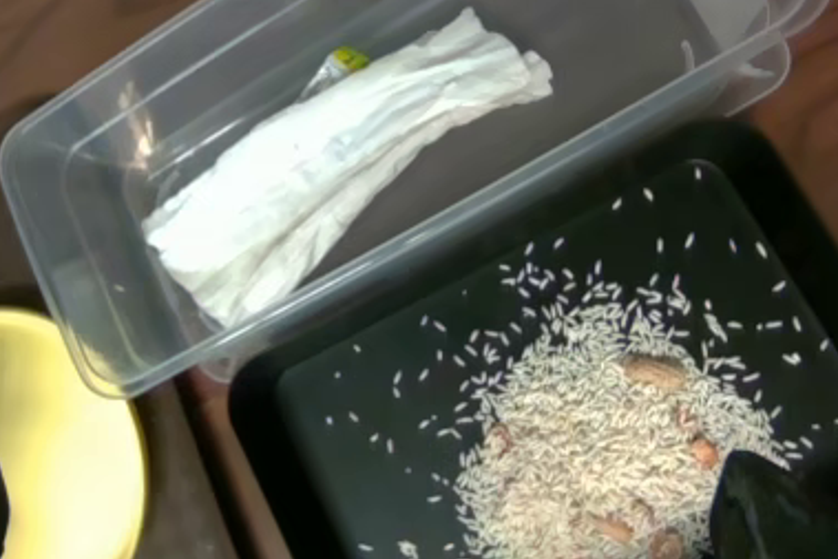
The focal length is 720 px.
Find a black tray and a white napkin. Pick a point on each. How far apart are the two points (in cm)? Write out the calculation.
Black tray: at (343, 493), depth ≈ 36.5 cm
White napkin: at (246, 230), depth ≈ 35.0 cm
Gap in the image plane ≈ 14.2 cm
Depth gap = 36.5 - 35.0 = 1.5 cm
Straight-line distance = sqrt(gap in the image plane^2 + depth gap^2) = sqrt(14.2^2 + 1.5^2) = 14.3 cm
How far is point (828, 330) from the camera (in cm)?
31.5
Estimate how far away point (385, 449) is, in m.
0.36
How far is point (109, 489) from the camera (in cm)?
39.6
